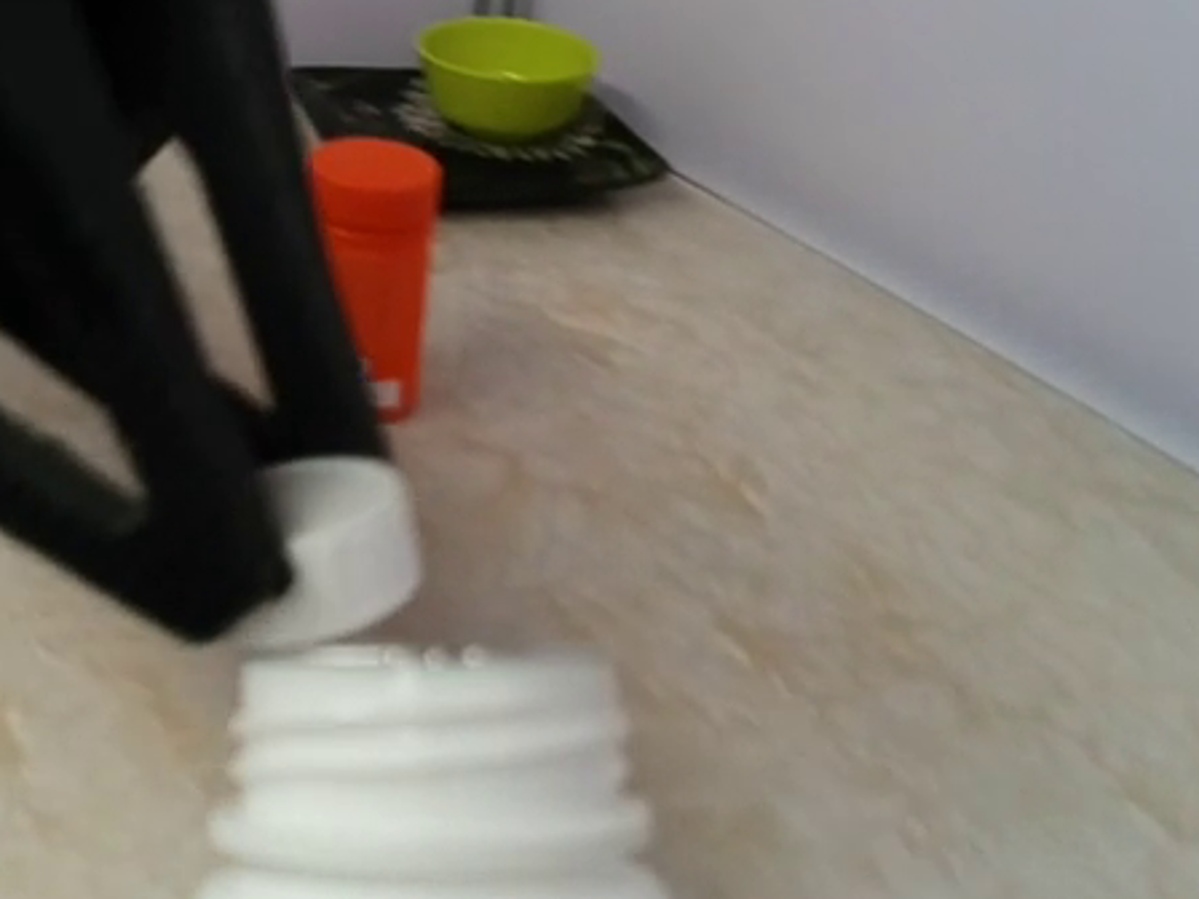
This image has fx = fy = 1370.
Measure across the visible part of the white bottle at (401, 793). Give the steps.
True span ~ 2.4 cm
Edges: (239, 793), (624, 793)
Apparent span = 624 - 239 = 385 px
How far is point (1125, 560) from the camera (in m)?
0.52
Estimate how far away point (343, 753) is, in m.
0.08
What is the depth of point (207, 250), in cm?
68.9
